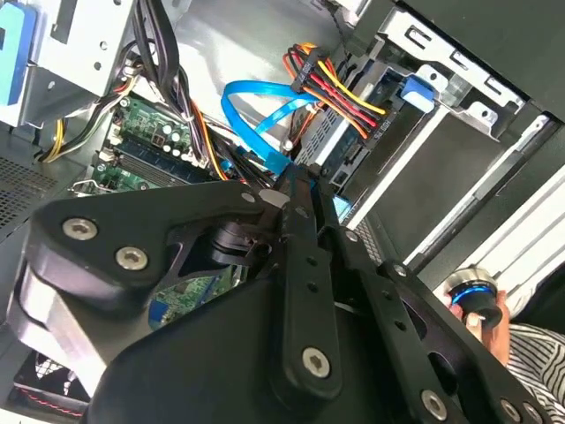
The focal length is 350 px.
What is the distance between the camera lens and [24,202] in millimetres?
278

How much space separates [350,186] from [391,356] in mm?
142

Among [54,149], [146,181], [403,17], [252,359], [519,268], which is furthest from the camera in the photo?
[519,268]

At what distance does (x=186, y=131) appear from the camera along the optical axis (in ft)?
1.064

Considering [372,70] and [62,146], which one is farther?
[62,146]

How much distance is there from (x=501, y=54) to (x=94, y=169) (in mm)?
340

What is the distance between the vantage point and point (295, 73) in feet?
0.608

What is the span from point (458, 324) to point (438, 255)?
0.113 m

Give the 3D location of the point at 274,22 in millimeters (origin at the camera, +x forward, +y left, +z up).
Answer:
(298, 5, 161)

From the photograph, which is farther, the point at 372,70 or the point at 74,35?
the point at 372,70

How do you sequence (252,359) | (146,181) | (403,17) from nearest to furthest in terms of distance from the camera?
1. (252,359)
2. (403,17)
3. (146,181)

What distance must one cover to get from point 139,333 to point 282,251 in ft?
0.129

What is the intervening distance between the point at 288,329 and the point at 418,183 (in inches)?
9.45

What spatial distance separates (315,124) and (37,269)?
0.211 m

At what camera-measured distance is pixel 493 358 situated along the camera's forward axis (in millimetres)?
92

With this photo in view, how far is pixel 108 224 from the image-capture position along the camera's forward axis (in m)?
0.074

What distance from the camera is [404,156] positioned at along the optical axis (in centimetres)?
19.6

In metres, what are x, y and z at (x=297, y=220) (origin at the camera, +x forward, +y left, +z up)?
(0.113, -0.006, -0.003)

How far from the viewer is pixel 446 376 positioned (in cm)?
9.4

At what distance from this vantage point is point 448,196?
23.1 centimetres

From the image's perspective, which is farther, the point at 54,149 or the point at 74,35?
the point at 54,149

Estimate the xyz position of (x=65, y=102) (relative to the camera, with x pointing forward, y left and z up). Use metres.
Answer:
(0.212, 0.131, 0.066)

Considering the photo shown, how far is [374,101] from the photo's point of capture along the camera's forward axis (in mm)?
191
